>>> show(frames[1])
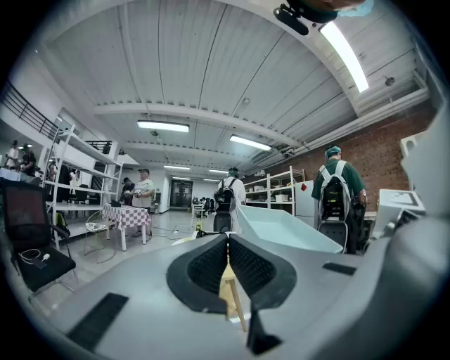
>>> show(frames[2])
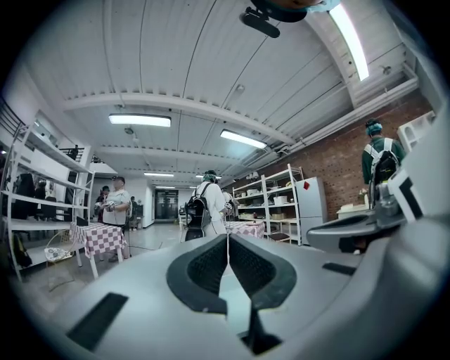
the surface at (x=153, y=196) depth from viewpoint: 5.06 metres
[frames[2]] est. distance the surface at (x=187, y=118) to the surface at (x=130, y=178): 4.82 metres
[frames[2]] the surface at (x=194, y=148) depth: 3.24 metres
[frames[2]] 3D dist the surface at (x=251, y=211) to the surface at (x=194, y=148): 3.34 metres
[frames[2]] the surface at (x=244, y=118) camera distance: 2.04 metres
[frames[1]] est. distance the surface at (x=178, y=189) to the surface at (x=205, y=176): 1.71 metres
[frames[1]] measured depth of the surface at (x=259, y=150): 3.86 metres
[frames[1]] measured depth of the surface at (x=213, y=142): 3.42 metres
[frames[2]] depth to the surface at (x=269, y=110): 1.91 metres
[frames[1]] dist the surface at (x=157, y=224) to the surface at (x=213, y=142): 3.58 metres
